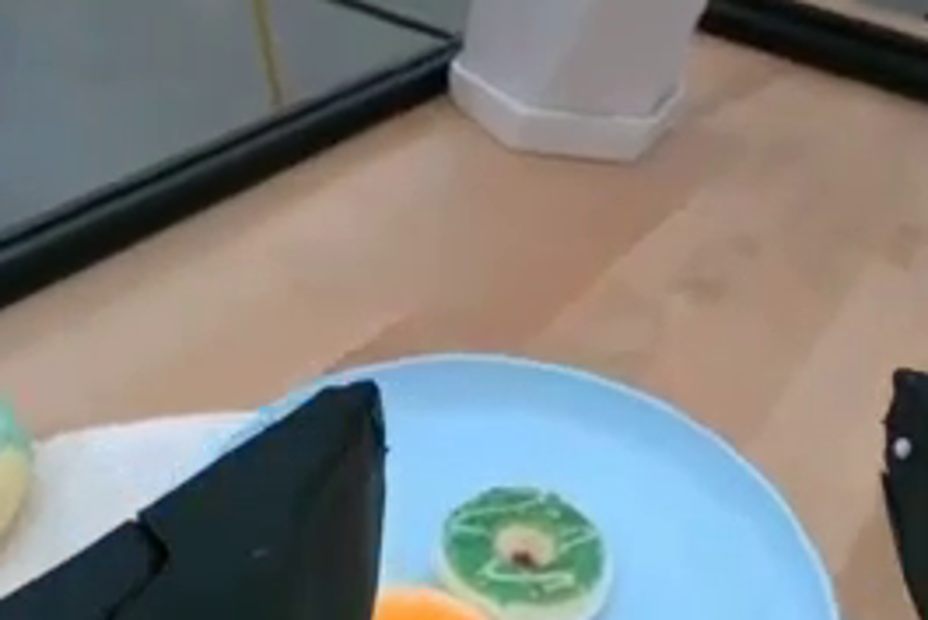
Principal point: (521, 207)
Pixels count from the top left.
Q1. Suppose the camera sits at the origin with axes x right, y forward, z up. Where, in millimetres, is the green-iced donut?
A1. (1, 322, -101)

